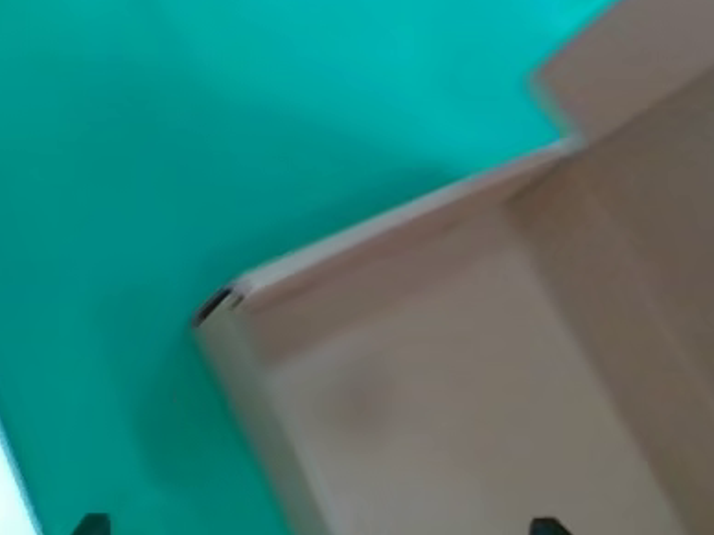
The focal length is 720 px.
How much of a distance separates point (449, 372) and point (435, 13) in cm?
20.4

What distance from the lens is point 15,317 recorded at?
0.241 metres

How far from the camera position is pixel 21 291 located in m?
0.245

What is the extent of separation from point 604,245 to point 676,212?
3.8cm

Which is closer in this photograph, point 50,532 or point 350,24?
point 50,532

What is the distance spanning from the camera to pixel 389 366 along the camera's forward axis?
0.980 feet

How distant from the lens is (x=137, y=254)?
0.271 meters

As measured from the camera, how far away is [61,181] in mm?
265

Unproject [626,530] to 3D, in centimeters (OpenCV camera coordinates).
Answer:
(11.7, 11.5, 32.4)

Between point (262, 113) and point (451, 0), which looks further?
point (451, 0)

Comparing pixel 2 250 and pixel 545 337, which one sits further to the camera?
pixel 545 337

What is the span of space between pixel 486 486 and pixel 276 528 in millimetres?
91

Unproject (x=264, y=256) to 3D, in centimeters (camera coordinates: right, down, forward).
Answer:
(-3.9, -0.5, 29.8)

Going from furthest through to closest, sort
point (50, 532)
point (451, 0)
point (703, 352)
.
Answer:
point (451, 0)
point (703, 352)
point (50, 532)

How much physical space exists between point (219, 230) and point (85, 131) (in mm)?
66

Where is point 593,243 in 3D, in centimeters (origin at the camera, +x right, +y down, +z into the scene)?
(10.1, -1.0, 31.8)

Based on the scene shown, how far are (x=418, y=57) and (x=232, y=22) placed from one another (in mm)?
104

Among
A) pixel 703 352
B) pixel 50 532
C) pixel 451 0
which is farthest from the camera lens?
pixel 451 0

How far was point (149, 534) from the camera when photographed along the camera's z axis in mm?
241

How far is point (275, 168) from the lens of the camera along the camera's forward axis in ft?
1.032

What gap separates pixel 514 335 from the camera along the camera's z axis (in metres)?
0.331

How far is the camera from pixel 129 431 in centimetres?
24.9

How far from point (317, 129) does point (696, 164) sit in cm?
15.6
